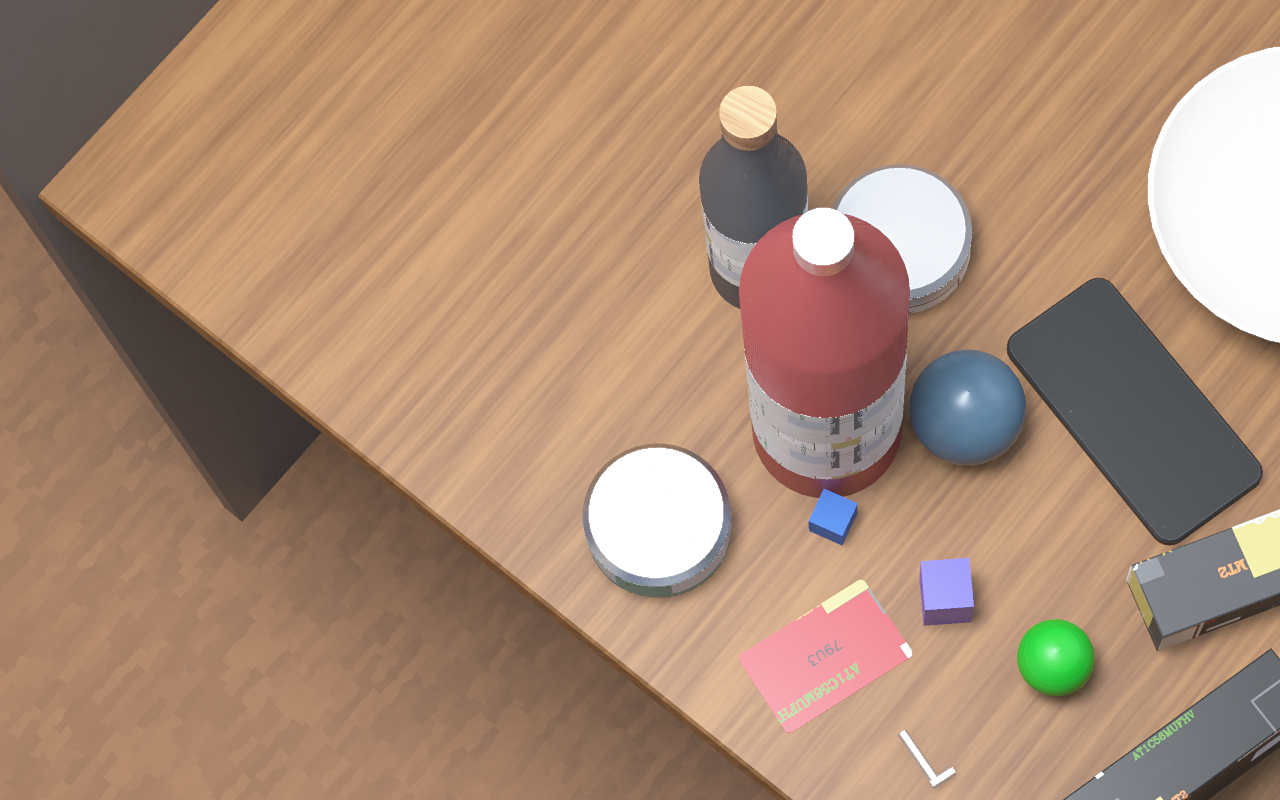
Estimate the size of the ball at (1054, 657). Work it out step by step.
Actual size ≈ 4.3 cm
Opposite edges: (1017, 657), (1094, 657)
Size in pixels = 1094 - 1017 = 77 px
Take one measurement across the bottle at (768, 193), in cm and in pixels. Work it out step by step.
Actual size ≈ 5.8 cm
Opposite edges: (701, 201), (806, 190)
Size in pixels = sqrt((806 - 701)^2 + (201 - 190)^2) = 106 px
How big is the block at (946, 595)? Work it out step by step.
Actual size ≈ 3.7 cm
Opposite edges: (944, 560), (948, 623)
Size in pixels = sqrt((948 - 944)^2 + (623 - 560)^2) = 63 px
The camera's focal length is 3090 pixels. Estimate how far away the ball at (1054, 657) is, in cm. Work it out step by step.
Depth = focal length * actual size / size in pixels = 3090 * 4.3 / 77 = 172.6 cm
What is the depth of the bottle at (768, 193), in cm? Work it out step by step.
Depth = focal length * actual size / size in pixels = 3090 * 5.8 / 106 = 169.1 cm
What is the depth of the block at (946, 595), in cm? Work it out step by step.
Depth = focal length * actual size / size in pixels = 3090 * 3.7 / 63 = 181.5 cm
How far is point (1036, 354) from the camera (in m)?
1.81
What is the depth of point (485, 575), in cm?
253.3
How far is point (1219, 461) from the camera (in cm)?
178.1
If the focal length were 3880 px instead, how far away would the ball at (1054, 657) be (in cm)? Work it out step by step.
Depth = focal length * actual size / size in pixels = 3880 * 4.3 / 77 = 216.7 cm
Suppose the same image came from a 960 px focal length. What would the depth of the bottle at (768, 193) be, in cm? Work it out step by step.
Depth = focal length * actual size / size in pixels = 960 * 5.8 / 106 = 52.5 cm
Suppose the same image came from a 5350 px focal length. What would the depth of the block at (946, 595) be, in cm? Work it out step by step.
Depth = focal length * actual size / size in pixels = 5350 * 3.7 / 63 = 314.2 cm
